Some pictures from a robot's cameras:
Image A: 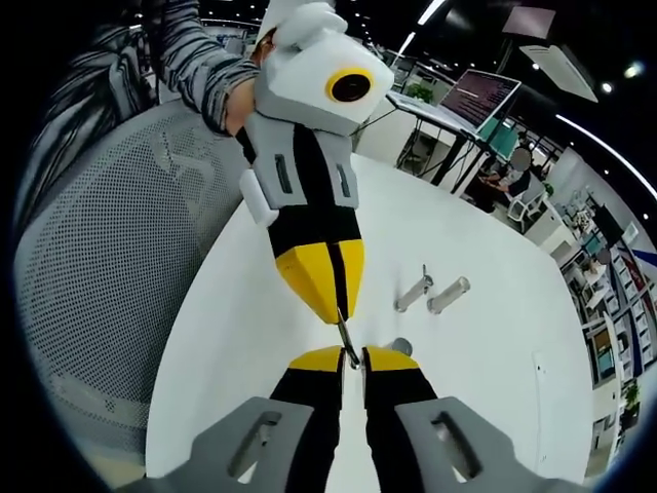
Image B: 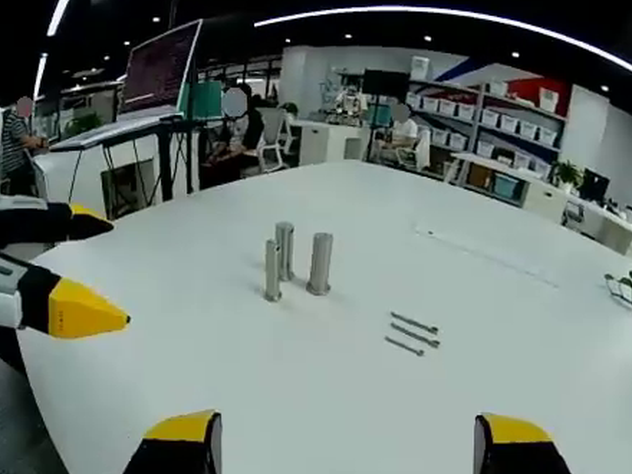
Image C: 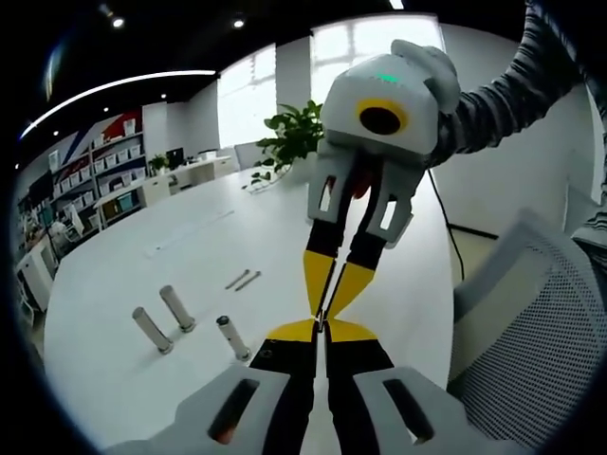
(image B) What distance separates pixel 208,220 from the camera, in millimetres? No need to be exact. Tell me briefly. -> Roughly 492 mm.
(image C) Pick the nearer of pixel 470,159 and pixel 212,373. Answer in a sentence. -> It looks like pixel 212,373 is nearer.
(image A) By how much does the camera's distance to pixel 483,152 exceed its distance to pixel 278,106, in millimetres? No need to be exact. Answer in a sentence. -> The gap is 1251 mm.
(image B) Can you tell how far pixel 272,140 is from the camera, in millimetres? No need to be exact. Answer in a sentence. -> Pixel 272,140 sits about 2627 mm away.
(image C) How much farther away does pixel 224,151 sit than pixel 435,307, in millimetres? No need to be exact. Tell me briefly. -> Roughly 3413 mm farther from the camera.
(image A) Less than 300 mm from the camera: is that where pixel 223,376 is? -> Yep
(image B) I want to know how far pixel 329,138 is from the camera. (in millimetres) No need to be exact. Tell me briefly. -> Roughly 3398 mm.
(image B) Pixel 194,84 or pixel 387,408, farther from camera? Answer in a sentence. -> Pixel 194,84 lies farther out.
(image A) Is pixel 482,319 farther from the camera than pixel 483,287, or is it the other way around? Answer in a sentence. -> Pixel 483,287 is the more distant one.
